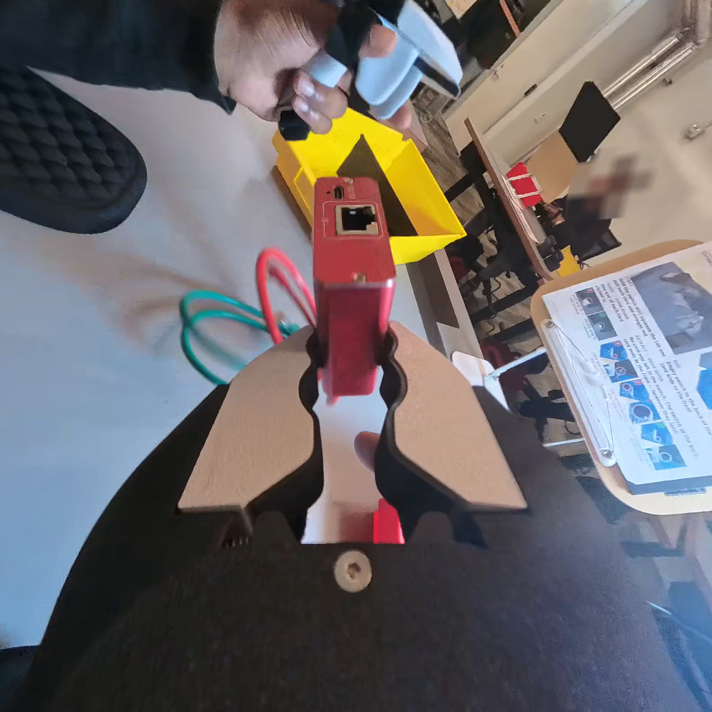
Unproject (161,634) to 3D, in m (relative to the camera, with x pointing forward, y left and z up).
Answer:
(0.044, 0.027, -0.038)

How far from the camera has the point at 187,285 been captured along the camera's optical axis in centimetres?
28.5

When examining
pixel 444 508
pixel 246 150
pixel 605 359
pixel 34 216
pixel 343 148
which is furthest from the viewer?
pixel 343 148

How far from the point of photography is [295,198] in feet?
1.431

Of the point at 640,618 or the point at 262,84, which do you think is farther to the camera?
the point at 262,84

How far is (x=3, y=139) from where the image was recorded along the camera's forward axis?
0.213 metres

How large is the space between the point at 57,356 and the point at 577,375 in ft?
1.882

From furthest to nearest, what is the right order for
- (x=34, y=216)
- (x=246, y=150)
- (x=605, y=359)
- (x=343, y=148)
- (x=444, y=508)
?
1. (x=343, y=148)
2. (x=605, y=359)
3. (x=246, y=150)
4. (x=34, y=216)
5. (x=444, y=508)

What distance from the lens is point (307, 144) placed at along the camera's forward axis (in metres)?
0.443

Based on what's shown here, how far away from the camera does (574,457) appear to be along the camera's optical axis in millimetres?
1226

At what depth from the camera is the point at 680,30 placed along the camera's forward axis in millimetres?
3431

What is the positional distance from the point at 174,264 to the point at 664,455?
59.7 centimetres

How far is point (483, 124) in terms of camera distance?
15.230ft

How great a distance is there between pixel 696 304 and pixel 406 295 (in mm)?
388

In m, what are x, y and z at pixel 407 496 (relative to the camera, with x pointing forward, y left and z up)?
(0.072, -0.012, -0.031)

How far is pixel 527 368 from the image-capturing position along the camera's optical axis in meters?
2.190

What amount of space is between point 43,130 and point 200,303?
0.164 meters

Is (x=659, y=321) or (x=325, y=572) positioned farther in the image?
(x=659, y=321)

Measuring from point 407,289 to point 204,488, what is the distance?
1.753 ft

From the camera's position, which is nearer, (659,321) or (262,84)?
(262,84)

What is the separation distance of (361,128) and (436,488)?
557 millimetres

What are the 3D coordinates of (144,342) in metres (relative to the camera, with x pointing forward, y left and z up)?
(0.244, 0.165, 0.012)

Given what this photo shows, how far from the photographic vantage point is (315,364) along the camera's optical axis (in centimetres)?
12.3
